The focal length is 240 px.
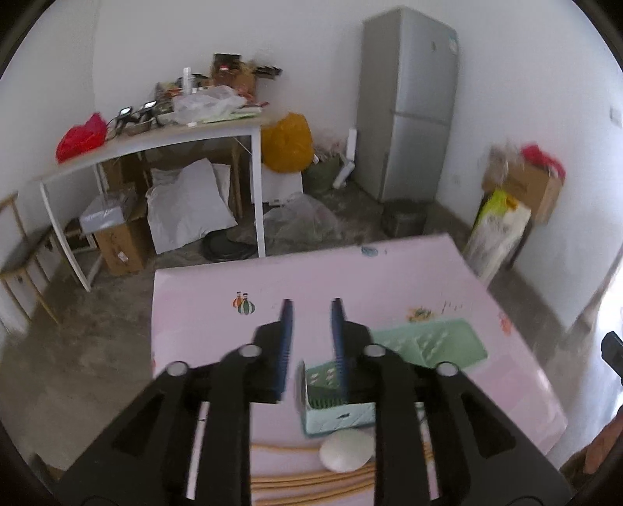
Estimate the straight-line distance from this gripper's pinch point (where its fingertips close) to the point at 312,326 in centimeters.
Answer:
25.4

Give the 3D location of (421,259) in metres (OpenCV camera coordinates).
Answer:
(0.256, 0.023, 0.527)

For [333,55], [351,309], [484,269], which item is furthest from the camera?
[333,55]

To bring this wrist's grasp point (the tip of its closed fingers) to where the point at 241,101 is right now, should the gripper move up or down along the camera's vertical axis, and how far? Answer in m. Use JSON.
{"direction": "up", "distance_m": 0.569}

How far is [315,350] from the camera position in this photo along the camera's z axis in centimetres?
33.3

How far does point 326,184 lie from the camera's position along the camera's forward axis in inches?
75.46

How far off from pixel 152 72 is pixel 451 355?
2239mm

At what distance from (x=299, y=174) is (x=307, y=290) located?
4.414 ft

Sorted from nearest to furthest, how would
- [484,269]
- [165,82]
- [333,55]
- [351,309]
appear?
[351,309], [484,269], [165,82], [333,55]

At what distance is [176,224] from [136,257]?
307 mm

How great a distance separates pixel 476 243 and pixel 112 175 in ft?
7.54

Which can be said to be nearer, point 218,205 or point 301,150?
point 218,205

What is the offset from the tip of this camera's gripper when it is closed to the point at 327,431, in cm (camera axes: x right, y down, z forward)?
(1.6, 17.1, 8.4)

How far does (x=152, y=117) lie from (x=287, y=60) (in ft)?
3.92

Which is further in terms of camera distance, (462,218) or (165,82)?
(462,218)

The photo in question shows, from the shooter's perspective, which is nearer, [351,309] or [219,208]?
[351,309]

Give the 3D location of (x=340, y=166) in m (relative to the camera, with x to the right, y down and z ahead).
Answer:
(0.233, -0.702, 1.942)

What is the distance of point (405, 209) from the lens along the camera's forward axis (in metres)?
1.42

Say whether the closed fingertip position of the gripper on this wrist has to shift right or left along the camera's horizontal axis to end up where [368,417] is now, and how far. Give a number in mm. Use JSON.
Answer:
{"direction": "right", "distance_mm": 57}

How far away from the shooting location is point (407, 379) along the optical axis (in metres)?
0.06

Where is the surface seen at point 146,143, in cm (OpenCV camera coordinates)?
(-57.2, -36.2, 61.7)

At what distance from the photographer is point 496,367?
0.29 metres

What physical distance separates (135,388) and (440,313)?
987 millimetres

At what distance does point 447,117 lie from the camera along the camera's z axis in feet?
4.94

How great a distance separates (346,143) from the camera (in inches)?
76.05

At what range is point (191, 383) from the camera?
0.206 ft

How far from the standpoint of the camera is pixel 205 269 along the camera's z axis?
46.1 centimetres
